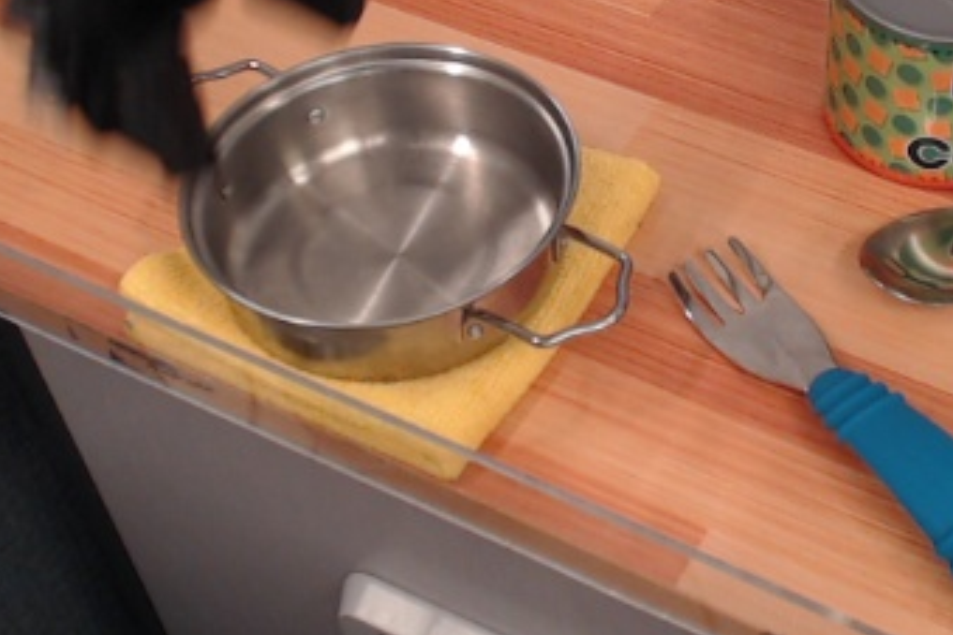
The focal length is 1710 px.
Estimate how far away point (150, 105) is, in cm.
32.9
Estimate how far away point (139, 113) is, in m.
0.332
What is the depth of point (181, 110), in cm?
33.9
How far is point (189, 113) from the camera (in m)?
0.343
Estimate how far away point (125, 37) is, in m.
0.320
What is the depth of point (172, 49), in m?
0.325
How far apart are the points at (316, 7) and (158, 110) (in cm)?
7.1
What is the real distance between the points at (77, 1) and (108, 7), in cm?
1.4
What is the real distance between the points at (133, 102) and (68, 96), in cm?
1.4
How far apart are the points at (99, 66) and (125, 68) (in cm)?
0.5
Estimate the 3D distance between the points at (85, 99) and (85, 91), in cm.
0.2
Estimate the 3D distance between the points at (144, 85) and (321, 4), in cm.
7.5
